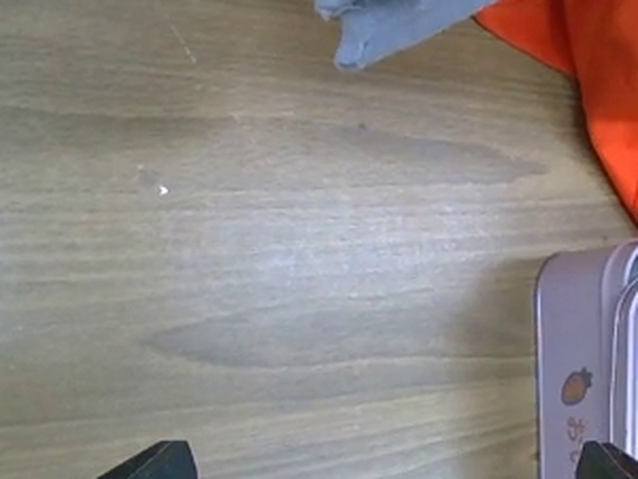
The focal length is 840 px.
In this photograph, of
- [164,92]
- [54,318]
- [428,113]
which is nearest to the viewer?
[54,318]

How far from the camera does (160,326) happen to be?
0.30m

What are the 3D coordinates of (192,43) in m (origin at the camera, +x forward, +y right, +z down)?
(0.319, -0.044, -0.069)

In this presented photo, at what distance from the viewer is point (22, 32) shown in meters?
0.30

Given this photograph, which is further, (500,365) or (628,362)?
(500,365)

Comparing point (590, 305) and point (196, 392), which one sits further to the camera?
point (590, 305)

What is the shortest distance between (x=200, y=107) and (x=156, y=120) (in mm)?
17

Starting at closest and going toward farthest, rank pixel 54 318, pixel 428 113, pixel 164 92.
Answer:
pixel 54 318, pixel 164 92, pixel 428 113

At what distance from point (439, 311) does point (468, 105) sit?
9.0 centimetres

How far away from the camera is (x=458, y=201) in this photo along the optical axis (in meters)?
0.36

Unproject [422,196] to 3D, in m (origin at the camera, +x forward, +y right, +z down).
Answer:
(0.350, 0.044, -0.017)

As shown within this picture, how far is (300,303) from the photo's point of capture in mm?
324

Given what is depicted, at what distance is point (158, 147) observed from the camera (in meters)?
0.31

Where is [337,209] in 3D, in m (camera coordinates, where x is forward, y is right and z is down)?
(0.335, 0.008, -0.011)

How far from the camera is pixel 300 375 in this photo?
321 millimetres

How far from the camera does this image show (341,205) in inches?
13.19

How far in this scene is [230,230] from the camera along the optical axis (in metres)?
0.32

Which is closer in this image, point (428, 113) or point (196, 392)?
point (196, 392)

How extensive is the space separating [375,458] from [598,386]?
9.4 cm

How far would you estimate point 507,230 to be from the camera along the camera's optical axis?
1.199 ft

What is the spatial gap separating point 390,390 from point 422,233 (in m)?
0.07

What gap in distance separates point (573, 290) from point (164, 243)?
164 millimetres

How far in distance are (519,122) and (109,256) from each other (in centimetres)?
18.8
